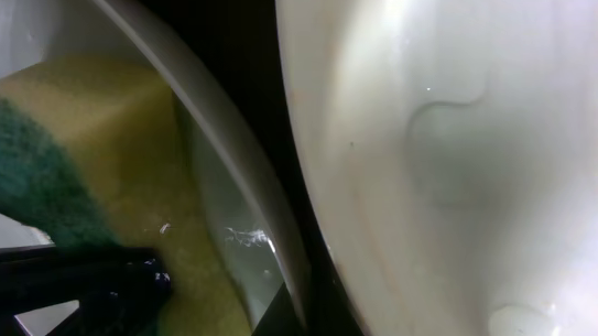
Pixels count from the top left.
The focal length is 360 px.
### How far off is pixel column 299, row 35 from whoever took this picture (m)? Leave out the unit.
0.067

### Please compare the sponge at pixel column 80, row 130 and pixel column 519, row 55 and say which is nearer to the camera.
pixel column 519, row 55

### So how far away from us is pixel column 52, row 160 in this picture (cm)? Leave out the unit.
8.2

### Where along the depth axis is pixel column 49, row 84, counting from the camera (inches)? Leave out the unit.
3.5

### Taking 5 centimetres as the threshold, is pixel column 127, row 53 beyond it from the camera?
yes

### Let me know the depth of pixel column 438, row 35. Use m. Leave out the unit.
0.060

